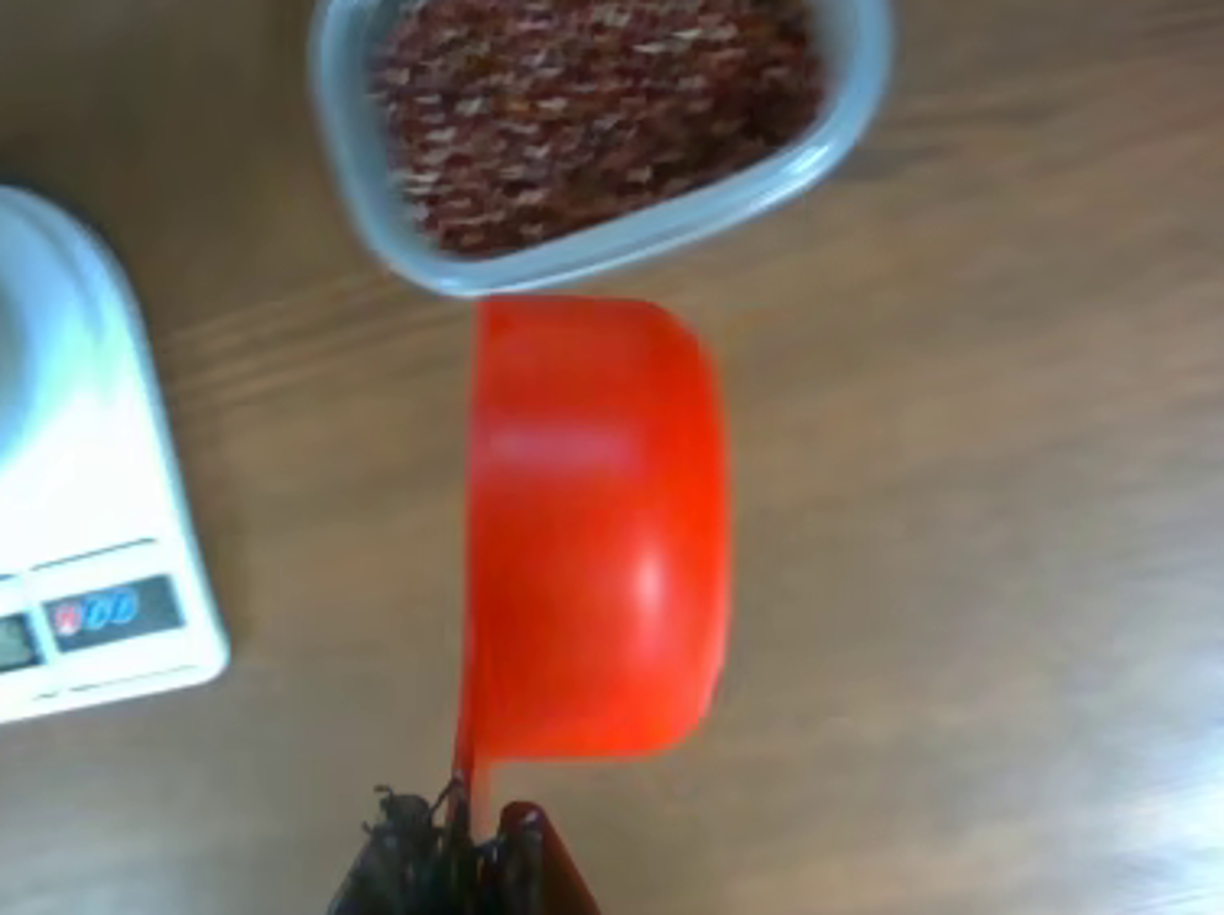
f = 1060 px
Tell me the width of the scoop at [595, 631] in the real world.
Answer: It measures about 29 mm.
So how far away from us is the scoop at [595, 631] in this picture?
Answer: Somewhere near 117 mm.
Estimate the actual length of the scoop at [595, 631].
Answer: It's about 55 mm long.
